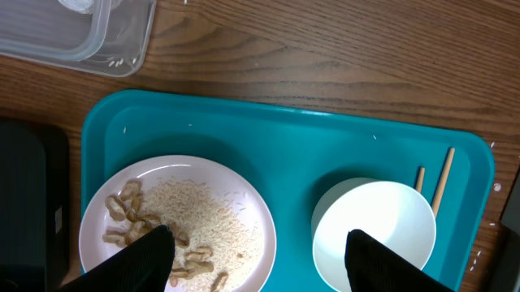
Query: Is the robot's tool lined up with the white plate seen at <184, 167>, allowing 2 inches of error? (yes/no)
Result: no
Query: Project the fingertip-to-white plate seen at <184, 167> vector onto the approach axis: how long is it? I need it in inches. Digits only.
Result: 5.9
